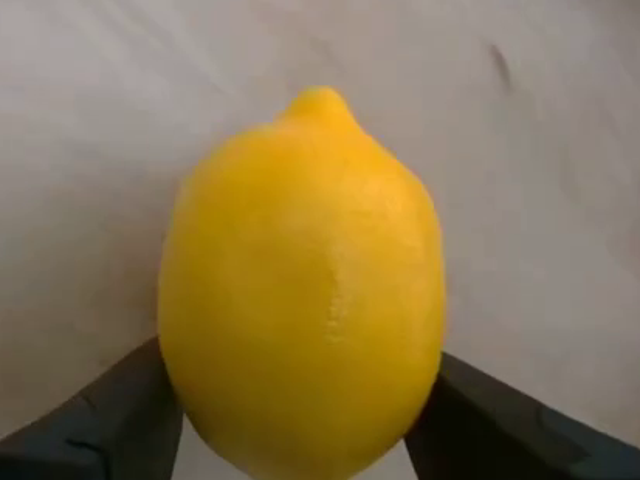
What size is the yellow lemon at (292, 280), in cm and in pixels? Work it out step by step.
True span: about 5.4 cm
Edges: (211, 155), (396, 442)
Span in the image = sqrt((396 - 211)^2 + (442 - 155)^2) = 341 px
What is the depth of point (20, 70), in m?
0.111
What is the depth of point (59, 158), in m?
0.115
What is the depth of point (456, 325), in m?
0.154
